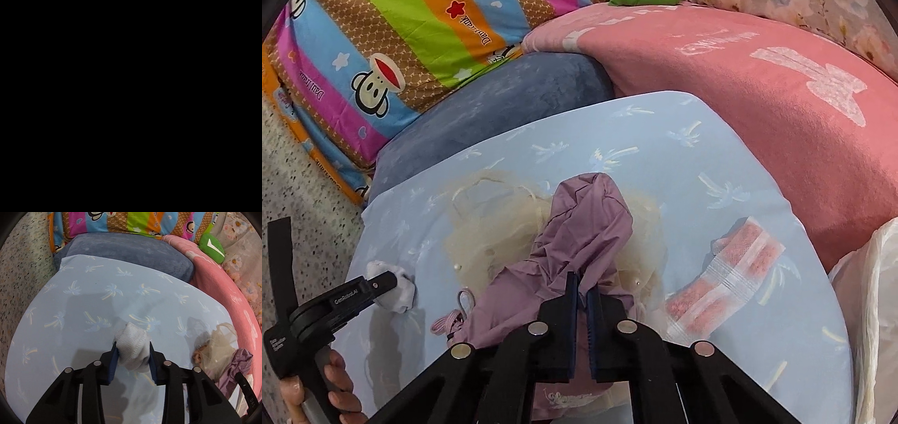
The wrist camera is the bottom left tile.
Which one's nearer, the white sock seen at column 131, row 342 or the light blue palm-print board seen at column 82, row 303?
=> white sock
i wonder if the white sock seen at column 131, row 342 is wider than 8.2cm
=> No.
What's the depth of the blue velvet cushion seen at column 131, row 252 in this frame in centimeters? Round it. Leave out the unit.
=> 35
